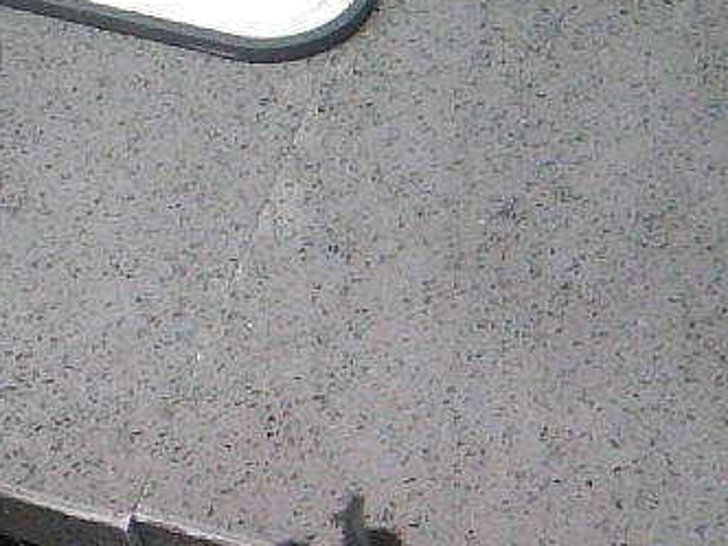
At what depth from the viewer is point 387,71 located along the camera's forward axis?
42.4 centimetres

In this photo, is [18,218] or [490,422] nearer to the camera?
[490,422]

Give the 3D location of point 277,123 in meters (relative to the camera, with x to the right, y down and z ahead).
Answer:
(-0.033, -0.056, 0.406)

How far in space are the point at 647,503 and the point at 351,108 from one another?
0.182 m

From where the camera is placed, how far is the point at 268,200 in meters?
0.384

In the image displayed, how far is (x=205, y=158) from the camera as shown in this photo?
0.395 m

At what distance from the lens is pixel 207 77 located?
0.419m

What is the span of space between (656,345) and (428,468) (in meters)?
0.088

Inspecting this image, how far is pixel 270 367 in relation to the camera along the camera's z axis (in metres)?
0.344

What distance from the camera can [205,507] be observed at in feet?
1.034

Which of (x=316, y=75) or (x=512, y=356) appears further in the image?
(x=316, y=75)

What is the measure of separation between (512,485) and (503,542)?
0.018 meters

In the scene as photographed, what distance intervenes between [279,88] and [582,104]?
11.5 centimetres

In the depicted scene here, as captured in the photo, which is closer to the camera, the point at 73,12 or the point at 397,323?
the point at 397,323

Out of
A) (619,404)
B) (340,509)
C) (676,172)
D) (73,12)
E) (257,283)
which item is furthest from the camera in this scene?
(73,12)

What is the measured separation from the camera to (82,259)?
1.203ft

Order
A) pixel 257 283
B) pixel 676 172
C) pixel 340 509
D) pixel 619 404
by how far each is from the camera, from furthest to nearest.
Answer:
1. pixel 676 172
2. pixel 257 283
3. pixel 619 404
4. pixel 340 509

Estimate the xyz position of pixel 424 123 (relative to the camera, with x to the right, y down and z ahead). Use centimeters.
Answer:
(2.2, -5.6, 40.9)

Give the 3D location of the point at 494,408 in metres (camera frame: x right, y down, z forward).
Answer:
(0.041, 0.043, 0.338)

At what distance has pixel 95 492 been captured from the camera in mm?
317

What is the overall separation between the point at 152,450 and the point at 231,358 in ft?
0.131

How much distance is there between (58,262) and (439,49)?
6.74 inches

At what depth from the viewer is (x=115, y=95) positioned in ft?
1.352
